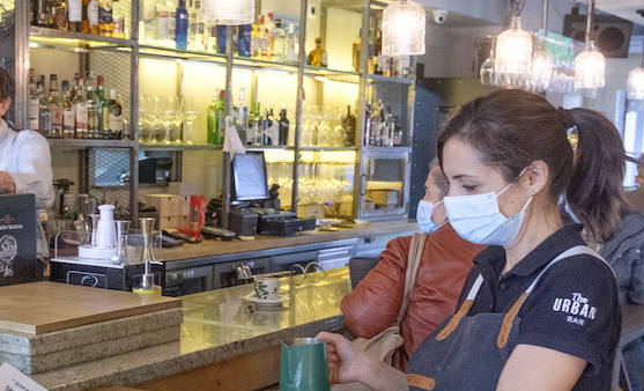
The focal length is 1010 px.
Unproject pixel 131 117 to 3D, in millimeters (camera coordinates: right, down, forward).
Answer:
(-1075, -437, 5680)

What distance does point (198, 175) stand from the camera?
277 inches

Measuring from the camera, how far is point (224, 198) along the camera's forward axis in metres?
6.60

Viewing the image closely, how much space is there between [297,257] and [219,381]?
12.8ft

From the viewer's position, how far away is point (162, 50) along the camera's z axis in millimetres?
6027

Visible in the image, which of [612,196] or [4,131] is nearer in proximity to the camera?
[612,196]

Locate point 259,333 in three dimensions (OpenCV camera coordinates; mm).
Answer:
(-181, 399, 2902)

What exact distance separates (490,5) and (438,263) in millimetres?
6642

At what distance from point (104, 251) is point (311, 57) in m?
4.61

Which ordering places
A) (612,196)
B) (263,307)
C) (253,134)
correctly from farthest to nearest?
(253,134)
(263,307)
(612,196)

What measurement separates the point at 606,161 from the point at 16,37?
2868mm

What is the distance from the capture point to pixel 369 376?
7.20ft

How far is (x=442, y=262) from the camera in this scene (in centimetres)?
299

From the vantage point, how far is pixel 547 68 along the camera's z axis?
7.18m

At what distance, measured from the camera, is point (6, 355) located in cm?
226

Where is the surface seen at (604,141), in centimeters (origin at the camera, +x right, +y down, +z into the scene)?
(87, -16, 329)

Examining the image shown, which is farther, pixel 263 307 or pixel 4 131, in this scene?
pixel 4 131

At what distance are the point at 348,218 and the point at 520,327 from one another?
6354mm

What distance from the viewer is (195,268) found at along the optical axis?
5.58 m

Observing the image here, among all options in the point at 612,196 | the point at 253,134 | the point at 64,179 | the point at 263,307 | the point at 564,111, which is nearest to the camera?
the point at 564,111

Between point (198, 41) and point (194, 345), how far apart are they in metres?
4.14

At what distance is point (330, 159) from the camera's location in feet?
26.5
